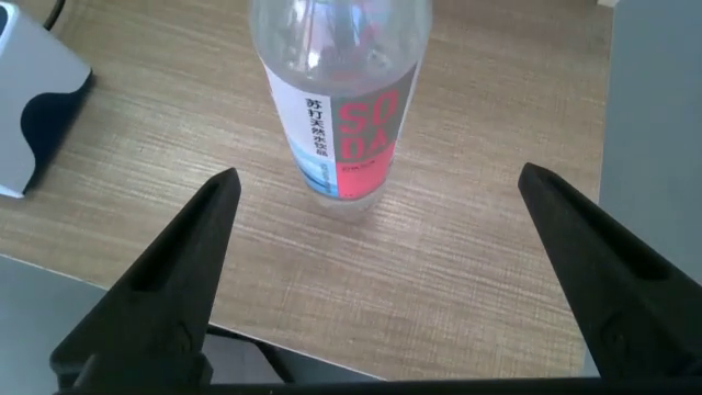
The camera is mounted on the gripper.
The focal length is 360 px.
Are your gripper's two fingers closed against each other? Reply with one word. No
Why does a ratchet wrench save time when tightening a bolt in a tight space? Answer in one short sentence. It can swing back freely without being lifted off the bolt.
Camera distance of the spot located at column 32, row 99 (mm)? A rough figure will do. 229 mm
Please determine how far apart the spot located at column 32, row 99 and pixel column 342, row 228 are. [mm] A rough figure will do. 219 mm
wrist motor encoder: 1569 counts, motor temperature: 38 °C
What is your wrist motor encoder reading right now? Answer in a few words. 1569 counts
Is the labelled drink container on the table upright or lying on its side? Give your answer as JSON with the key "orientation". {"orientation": "upright"}
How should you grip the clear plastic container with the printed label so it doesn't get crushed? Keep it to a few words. Gently, around its sides
